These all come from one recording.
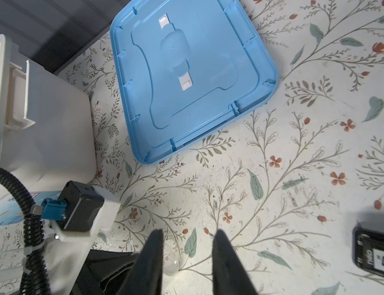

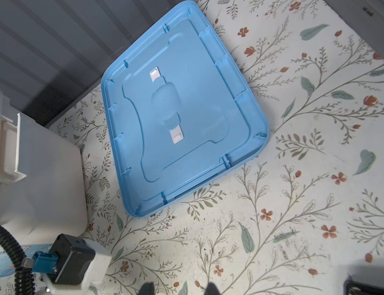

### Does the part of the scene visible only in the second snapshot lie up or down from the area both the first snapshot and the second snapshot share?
up

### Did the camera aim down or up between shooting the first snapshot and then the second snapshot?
up

